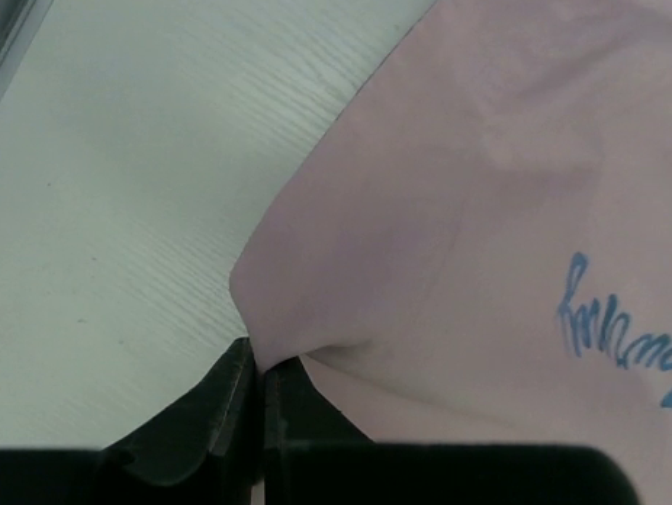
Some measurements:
- the spot at pixel <620, 63> depth value: 24.3 cm
- depth reading for the spot at pixel <560, 96>: 24.2 cm
- lens-to-spot at pixel <82, 425> distance: 28.5 cm
- camera-nearest of the spot at pixel <66, 330> and the spot at pixel <241, 437>: The spot at pixel <241, 437>
- sensor-to-spot at pixel <26, 111> distance: 26.4 cm
- the spot at pixel <214, 354> distance from lens: 28.1 cm
